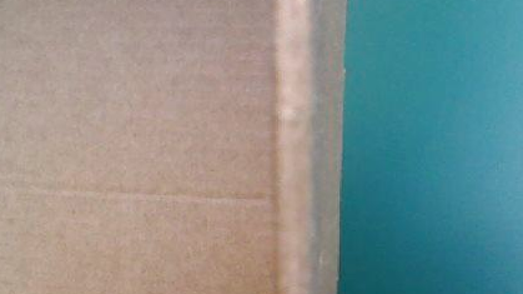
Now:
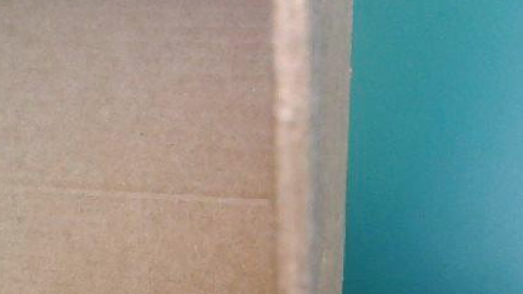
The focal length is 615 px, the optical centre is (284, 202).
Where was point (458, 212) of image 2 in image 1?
[496, 153]
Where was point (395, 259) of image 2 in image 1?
[429, 206]
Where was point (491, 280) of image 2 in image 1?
out of view
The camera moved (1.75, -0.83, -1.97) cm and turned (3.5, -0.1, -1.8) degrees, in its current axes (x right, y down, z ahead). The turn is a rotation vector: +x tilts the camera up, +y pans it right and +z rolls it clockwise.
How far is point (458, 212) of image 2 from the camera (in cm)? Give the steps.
Same point in image 1: (496, 153)
Lens distortion: small
Corrected for the turn = (496, 153) rotated by (-3.5, 0.1, 1.8) degrees = (497, 197)
Disparity in x = 497 - 458 = 39 px
Pixels from centre = 497 - 284 = 213 px
Depth = (focal length * move right - pixels from centre * move ahead) / disparity = (615 * 1.75 - 213 * (-1.97)) / 39 = (1076.25 - (-419.61)) / 39 = 1495.86 / 39 = 38.4 cm
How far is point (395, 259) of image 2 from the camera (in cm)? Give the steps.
Same point in image 1: (429, 206)
Lens distortion: small
Corrected for the turn = (429, 206) rotated by (-3.5, 0.1, 1.8) degrees = (430, 248)
Disparity in x = 430 - 395 = 35 px
Pixels from centre = 430 - 284 = 146 px
Depth = (focal length * move right - pixels from centre * move ahead) / disparity = (615 * 1.75 - 146 * (-1.97)) / 35 = (1076.25 - (-287.62)) / 35 = 1363.87 / 35 = 39.0 cm
